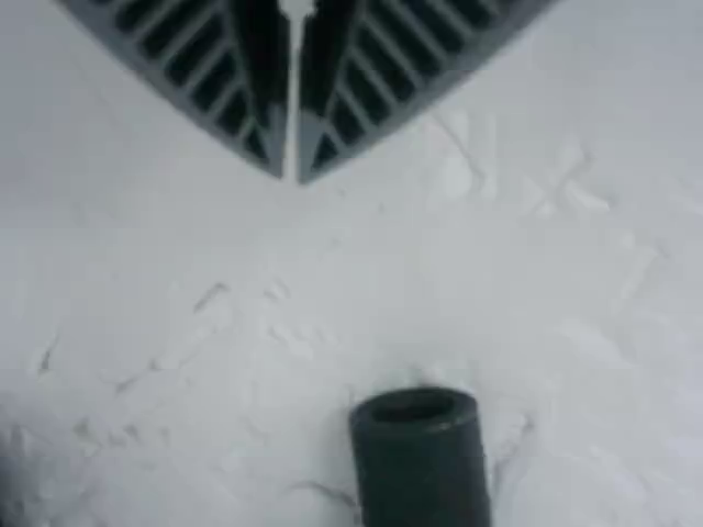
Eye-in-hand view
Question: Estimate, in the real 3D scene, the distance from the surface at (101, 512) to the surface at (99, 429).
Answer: 2.2 centimetres.

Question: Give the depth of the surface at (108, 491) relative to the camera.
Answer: 14.2 centimetres.

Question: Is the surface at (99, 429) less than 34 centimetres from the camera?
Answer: Yes.

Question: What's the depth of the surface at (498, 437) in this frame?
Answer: 15.1 centimetres.

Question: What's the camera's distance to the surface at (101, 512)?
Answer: 14.1 centimetres.

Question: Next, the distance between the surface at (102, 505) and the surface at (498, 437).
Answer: 11.6 centimetres.

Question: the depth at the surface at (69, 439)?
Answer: 14.6 centimetres.

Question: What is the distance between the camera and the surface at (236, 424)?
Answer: 14.9 centimetres.

